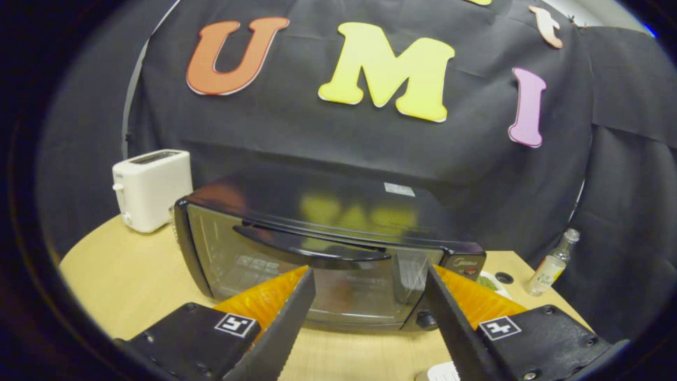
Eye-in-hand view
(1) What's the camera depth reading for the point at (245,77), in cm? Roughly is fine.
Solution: approximately 51 centimeters
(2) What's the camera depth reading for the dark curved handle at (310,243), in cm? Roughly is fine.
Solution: approximately 19 centimeters
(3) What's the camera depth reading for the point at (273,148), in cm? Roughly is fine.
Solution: approximately 56 centimeters
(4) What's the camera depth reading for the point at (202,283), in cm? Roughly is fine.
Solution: approximately 24 centimeters
